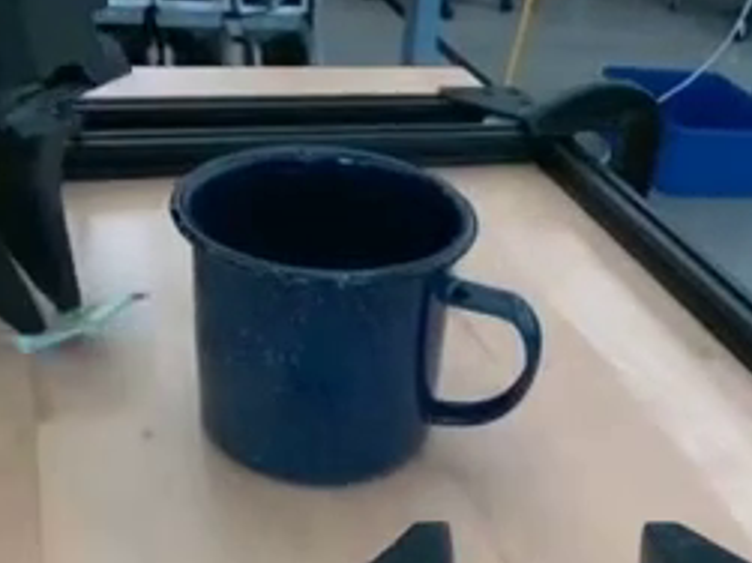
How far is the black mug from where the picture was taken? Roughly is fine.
Roughly 12 inches.
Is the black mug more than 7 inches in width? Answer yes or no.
No.
